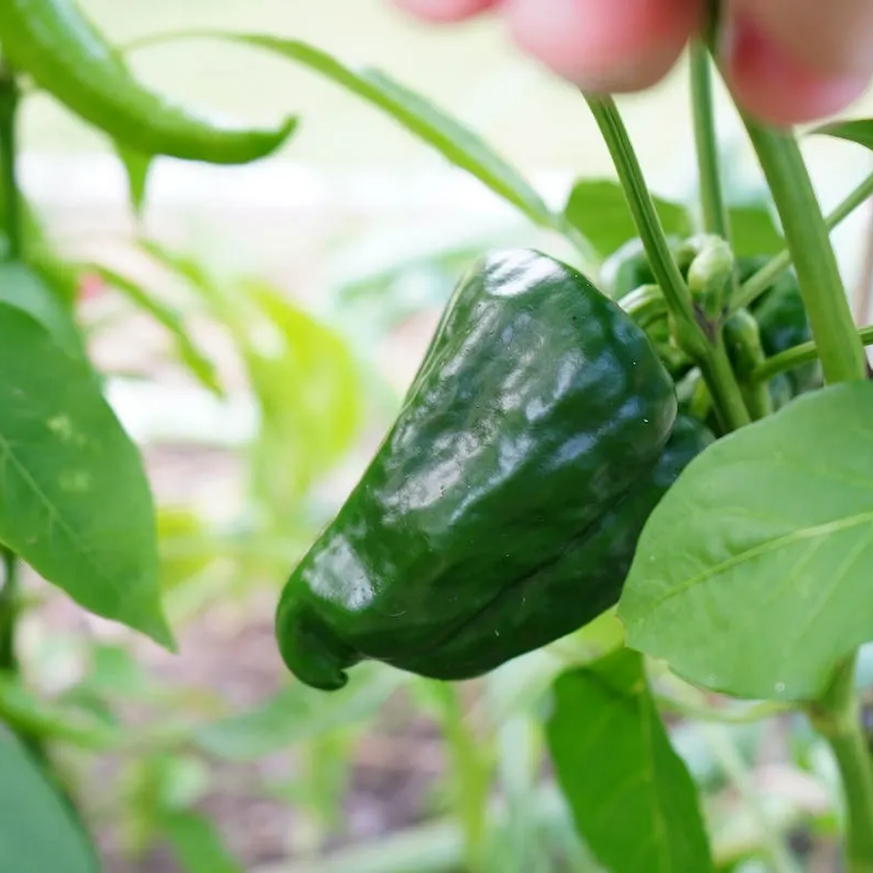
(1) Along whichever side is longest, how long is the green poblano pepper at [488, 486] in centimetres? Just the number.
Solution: 8.0
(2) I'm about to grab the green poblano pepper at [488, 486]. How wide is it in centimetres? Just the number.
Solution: 4.7
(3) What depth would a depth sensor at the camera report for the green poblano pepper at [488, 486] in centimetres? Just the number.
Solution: 29.4
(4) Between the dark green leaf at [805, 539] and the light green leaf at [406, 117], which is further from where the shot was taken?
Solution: light green leaf
